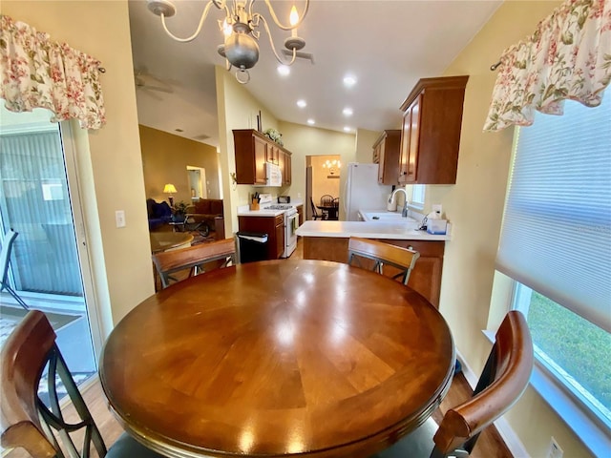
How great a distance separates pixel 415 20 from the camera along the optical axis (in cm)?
184

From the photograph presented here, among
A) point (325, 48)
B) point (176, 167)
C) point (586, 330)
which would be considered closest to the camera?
point (586, 330)

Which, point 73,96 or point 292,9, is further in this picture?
point 73,96

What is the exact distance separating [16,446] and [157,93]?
18.3 feet

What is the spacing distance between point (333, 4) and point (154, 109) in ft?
16.8

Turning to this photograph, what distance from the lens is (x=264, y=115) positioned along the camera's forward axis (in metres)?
5.45

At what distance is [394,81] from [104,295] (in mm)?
3466

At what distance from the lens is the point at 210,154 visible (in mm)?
9336

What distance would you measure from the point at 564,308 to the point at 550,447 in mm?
602

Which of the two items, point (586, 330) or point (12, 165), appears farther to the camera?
point (12, 165)

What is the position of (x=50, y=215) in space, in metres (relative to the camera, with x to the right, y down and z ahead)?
(-1.81, -0.10, 1.82)

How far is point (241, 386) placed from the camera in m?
0.67

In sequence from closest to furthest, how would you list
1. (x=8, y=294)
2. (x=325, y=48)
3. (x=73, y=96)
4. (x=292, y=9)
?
(x=292, y=9) → (x=73, y=96) → (x=8, y=294) → (x=325, y=48)

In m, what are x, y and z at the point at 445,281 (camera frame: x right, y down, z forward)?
(1.27, 0.48, 2.33)

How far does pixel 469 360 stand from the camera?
1890mm

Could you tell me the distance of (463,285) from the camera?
200 cm

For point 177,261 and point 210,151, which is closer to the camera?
point 177,261

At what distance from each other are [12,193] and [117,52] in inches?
48.5

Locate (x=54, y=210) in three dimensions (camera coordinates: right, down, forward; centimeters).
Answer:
(-178, -13, 181)

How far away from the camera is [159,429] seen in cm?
57

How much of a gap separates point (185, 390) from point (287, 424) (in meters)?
0.29

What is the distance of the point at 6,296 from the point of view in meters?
1.82

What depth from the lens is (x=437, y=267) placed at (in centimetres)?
238
